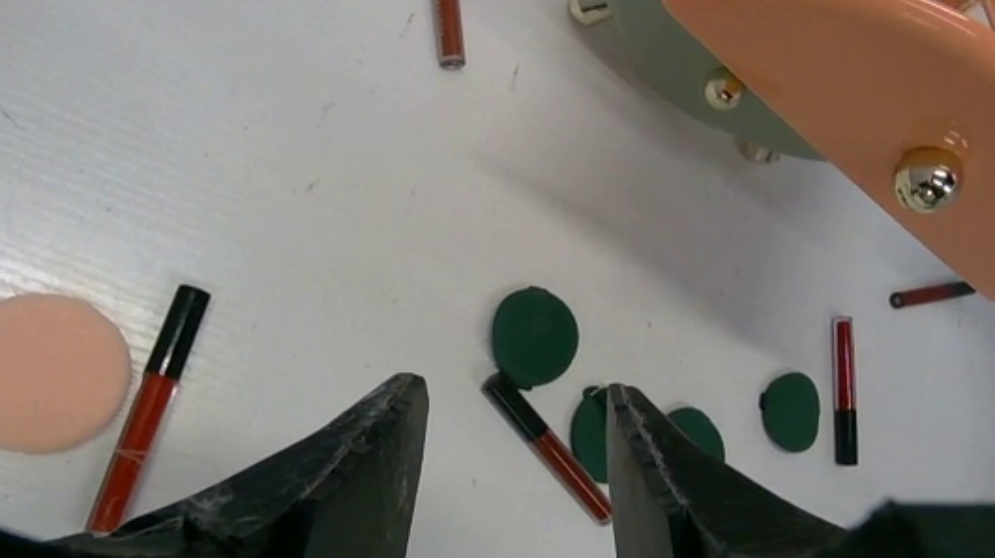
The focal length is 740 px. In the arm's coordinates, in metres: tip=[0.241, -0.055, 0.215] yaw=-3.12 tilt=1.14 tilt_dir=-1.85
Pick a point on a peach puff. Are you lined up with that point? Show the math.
Peach puff: at (36, 373)
Spot straight below the gripper: (277, 415)
Gap right in the picture ≈ -0.090 m
Gap up in the picture ≈ 0.014 m
Picture right, in the arm's axes = (cos(yaw), sin(yaw)) = (cos(-3.12), sin(-3.12)) = (-1.000, -0.022)
Picture up, in the arm's axes = (-sin(yaw), cos(yaw)) = (0.022, -1.000)
Move = gap right * picture right + gap up * picture up = -0.090 * (-1.000, -0.022) + 0.014 * (0.022, -1.000) = (0.090, -0.012) m
Target = tip + move = (0.241, -0.055) + (0.090, -0.012) = (0.331, -0.067) m
Length of the move = sqrt(0.090^2 + (-0.012)^2) = 0.091 m
Lined up (within 0.02 m)? 0.091 >= 0.02, so no
